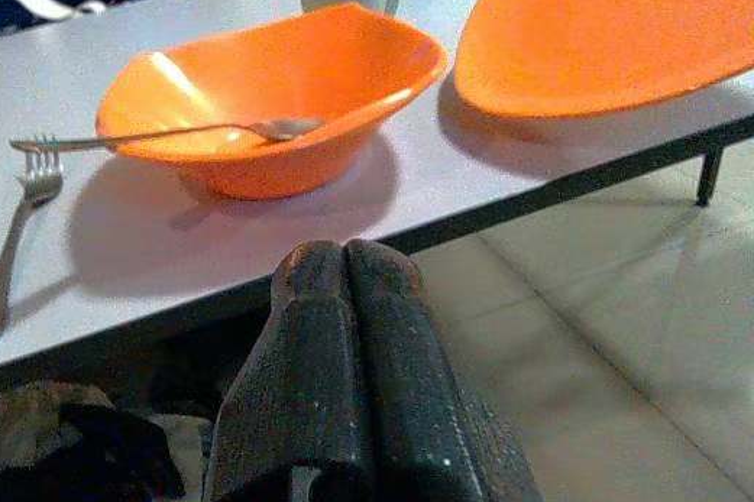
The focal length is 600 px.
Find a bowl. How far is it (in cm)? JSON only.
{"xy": [275, 97], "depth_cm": 37.2}
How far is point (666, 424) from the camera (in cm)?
88.2
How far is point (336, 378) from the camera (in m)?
0.062
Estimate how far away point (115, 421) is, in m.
0.758
